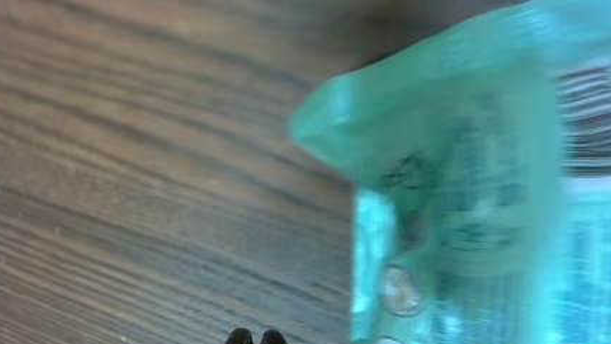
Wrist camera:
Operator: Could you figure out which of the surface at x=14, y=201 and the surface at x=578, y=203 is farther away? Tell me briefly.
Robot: The surface at x=14, y=201.
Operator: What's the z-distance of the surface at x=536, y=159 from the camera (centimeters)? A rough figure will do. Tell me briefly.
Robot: I'd estimate 9 centimetres.
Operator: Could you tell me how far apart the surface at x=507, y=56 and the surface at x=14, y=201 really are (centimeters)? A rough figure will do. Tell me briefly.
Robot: ~15 centimetres
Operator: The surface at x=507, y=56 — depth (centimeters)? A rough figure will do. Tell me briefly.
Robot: Somewhere near 9 centimetres.
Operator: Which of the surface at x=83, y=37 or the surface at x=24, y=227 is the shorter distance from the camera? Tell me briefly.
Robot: The closer one is the surface at x=83, y=37.
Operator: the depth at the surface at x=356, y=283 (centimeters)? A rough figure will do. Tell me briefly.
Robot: It's about 14 centimetres away.
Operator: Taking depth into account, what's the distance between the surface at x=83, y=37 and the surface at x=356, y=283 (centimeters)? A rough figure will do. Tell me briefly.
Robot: Around 11 centimetres, point to point.
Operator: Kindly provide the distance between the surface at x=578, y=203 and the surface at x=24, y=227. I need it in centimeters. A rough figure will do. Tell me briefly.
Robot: It comes to 16 centimetres.
